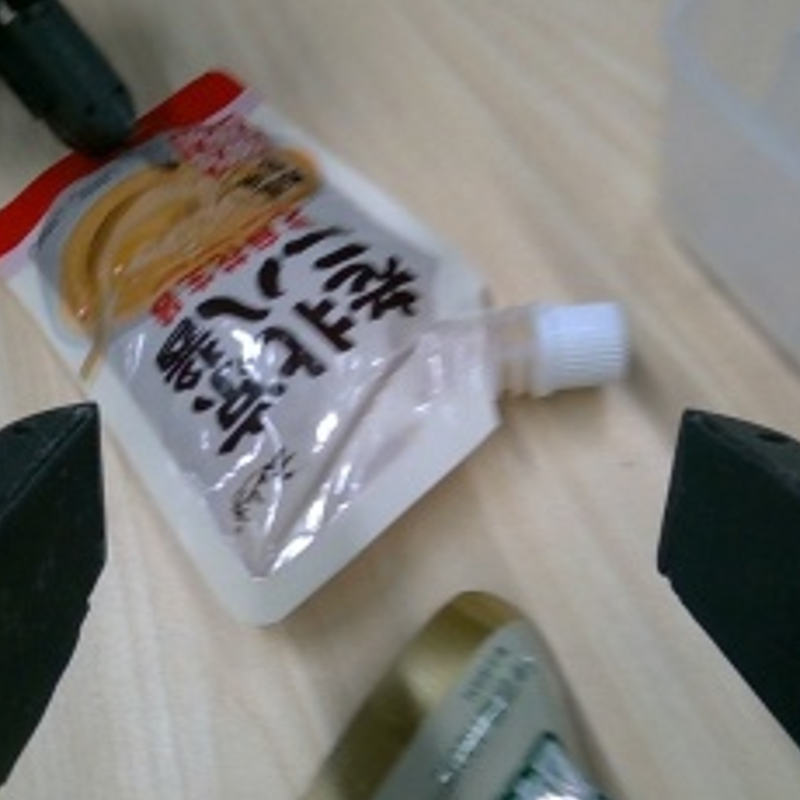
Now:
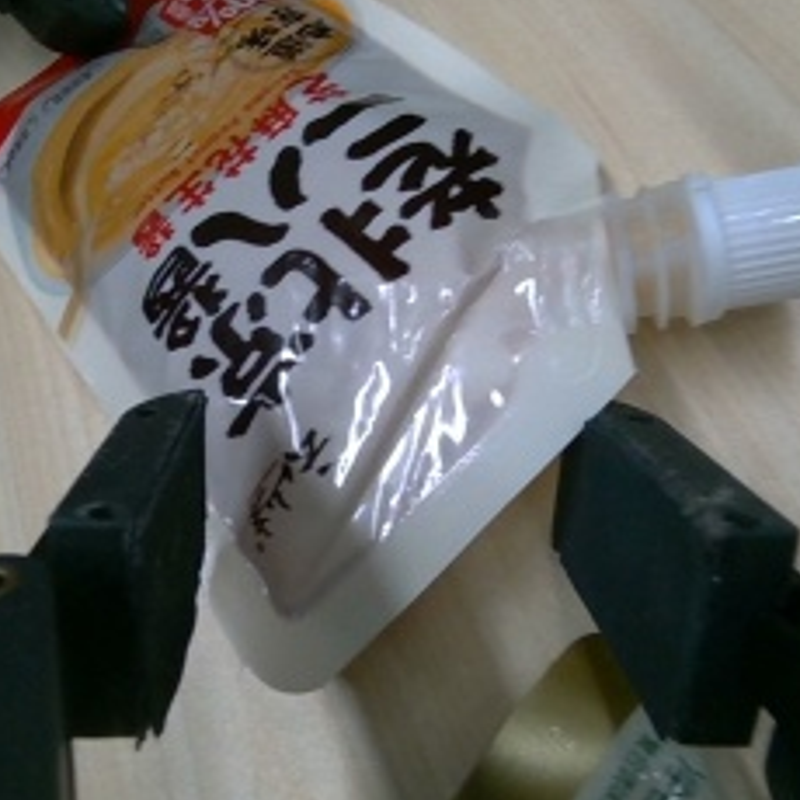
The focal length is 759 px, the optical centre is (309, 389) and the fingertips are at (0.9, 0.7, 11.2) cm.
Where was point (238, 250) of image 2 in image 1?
[231, 325]
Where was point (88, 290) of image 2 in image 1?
[107, 345]
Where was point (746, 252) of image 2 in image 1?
[569, 351]
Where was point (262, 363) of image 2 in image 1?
[248, 403]
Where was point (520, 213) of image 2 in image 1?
[429, 314]
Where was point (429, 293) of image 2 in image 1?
[365, 363]
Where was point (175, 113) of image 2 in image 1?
[186, 224]
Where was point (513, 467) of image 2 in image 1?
[414, 482]
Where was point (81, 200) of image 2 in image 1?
[105, 277]
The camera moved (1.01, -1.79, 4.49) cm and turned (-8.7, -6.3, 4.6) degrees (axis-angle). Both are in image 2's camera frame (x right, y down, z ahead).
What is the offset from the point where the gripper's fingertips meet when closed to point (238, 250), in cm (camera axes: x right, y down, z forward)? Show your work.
Match in image 1: (231, 325)
Lens distortion: small
With the camera's turn undone = (231, 325) rotated by (8.7, 6.3, -4.6) degrees = (304, 211)
Disparity in x = 304 − 238 = 66 px
Pixels from centre = 304 − 309 = -5 px
Depth = (focal length × move right − pixels from centre × move ahead) ÷ disparity = (759 × 1.01 − (-5) × 4.49) ÷ 66 = (766.59 − (-22.45)) ÷ 66 = 789.04 ÷ 66 = 12.0 cm
Right of the camera = (x − centre x) × depth ÷ focal length = (238 − 309) × 12.0 ÷ 759 = -1.1 cm
Down from the camera = (y − centre y) × depth ÷ focal length = (250 − 389) × 12.0 ÷ 759 = -2.2 cm
Offset = (right, down, depth) − fingertips = (-1.1, -2.2, 12.0) − (0.9, 0.7, 11.2) = (-2.0, -2.9, 0.8) cm
Would the fingertips close on that exact spot? no
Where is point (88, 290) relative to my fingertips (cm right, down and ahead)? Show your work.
Match in image 1: (107, 345)
Lens distortion: small
With the camera's turn undone = (107, 345) rotated by (8.7, 6.3, -4.6) degrees = (184, 243)
Disparity in x = 184 − 88 = 96 px
Pixels from centre = 184 − 309 = -125 px
Depth = (focal length × move right − pixels from centre × move ahead) ÷ disparity = (759 × 1.01 − (-125) × 4.49) ÷ 96 = (766.59 − (-561.25)) ÷ 96 = 1327.84 ÷ 96 = 13.8 cm
Right of the camera = (x − centre x) × depth ÷ focal length = (88 − 309) × 13.8 ÷ 759 = -4.0 cm
Down from the camera = (y − centre y) × depth ÷ focal length = (290 − 389) × 13.8 ÷ 759 = -1.8 cm
Offset = (right, down, depth) − fingertips = (-4.0, -1.8, 13.8) − (0.9, 0.7, 11.2) = (-4.9, -2.5, 2.6) cm
Would the fingertips close on that exact spot? no
